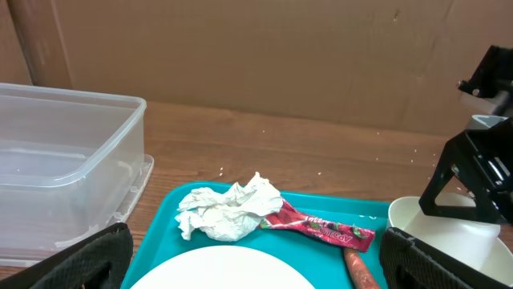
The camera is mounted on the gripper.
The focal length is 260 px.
Name the horizontal side of the white cup @ (466, 239), as seen in the picture, where the gripper is.
=> left
relative to the white cup @ (466, 239), is the red wrapper @ (342, 235) left or right in the picture?
=> left
So the gripper's too far from the white cup @ (466, 239) — which way should it move in the image, up or down?
=> down
If the gripper moves 60 mm straight forward, do its fingertips overshoot the position level with the white cup @ (466, 239)?
=> No
If the gripper were moved 70 mm forward, would its fingertips pass beyond the red wrapper @ (342, 235)?
=> No
